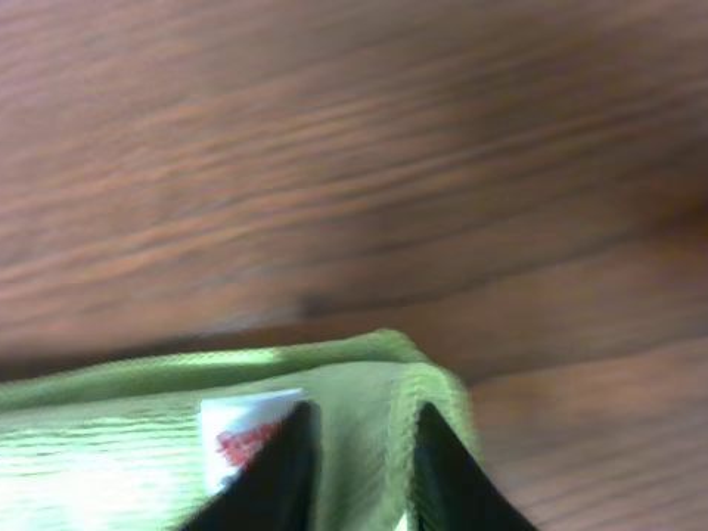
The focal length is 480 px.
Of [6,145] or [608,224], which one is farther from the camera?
[6,145]

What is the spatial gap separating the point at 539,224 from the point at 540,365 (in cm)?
4.0

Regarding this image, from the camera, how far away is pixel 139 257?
14.9 cm

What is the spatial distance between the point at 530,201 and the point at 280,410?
9.2 cm

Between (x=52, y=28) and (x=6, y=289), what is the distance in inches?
3.64

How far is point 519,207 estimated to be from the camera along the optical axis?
0.140m

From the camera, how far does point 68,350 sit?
14.6 cm

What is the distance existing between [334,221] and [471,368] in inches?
2.29

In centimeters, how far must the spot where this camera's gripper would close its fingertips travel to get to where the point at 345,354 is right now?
4.3

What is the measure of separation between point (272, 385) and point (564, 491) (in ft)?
0.273

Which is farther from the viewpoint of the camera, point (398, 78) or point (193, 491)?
point (398, 78)

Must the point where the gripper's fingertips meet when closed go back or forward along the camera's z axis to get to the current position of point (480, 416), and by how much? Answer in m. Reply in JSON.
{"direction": "forward", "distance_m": 0.036}

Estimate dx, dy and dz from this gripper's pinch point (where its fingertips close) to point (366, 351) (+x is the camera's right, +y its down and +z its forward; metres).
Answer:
(0.002, -0.010, 0.042)

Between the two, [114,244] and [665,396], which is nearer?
[665,396]

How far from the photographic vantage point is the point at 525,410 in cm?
13.0

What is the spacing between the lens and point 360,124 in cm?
15.0

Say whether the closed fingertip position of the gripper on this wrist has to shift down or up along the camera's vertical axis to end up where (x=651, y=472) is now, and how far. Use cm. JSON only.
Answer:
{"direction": "down", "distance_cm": 2.0}

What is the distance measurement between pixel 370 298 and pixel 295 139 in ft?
0.183

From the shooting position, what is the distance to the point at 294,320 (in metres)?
0.141

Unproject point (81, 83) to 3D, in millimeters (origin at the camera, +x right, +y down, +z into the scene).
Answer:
(-92, -62, 163)

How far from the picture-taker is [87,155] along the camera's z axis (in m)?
0.158

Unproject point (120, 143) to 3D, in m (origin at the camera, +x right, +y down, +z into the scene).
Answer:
(-0.076, -0.040, 0.157)

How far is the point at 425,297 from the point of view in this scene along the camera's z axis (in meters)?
0.138

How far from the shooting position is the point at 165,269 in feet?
0.485

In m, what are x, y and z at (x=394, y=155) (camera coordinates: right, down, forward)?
(0.013, -0.034, 0.147)
